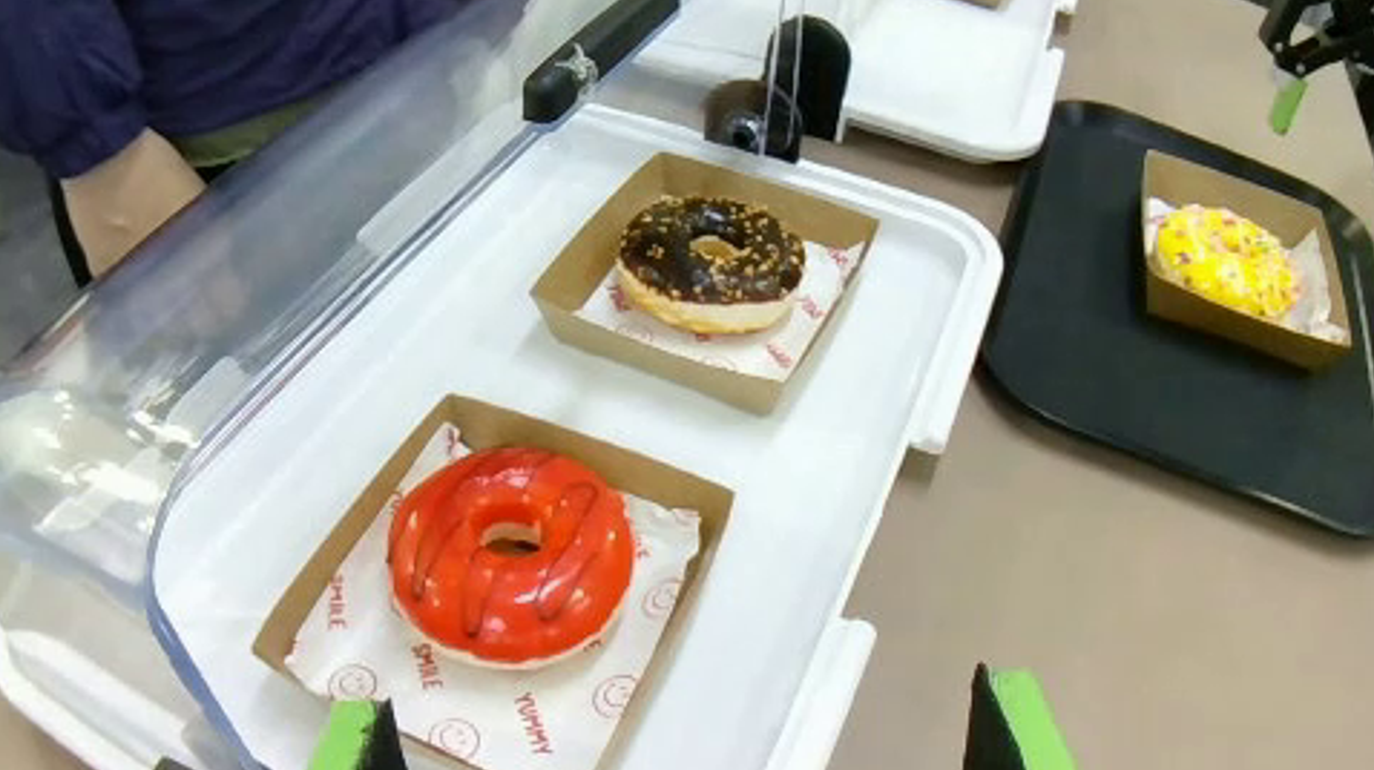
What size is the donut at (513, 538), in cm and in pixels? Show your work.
True size ≈ 9.1 cm
Opposite edges: (389, 558), (633, 558)
Size in the image = 633 - 389 = 244 px
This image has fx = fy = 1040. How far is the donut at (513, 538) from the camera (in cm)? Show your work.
Depth = focal length · true size / size in the image = 1040 · 9.1 / 244 = 38.8 cm
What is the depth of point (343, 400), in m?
0.47
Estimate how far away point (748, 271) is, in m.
0.50
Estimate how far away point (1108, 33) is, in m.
0.79
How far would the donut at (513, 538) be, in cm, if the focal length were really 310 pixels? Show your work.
Depth = focal length · true size / size in the image = 310 · 9.1 / 244 = 11.6 cm
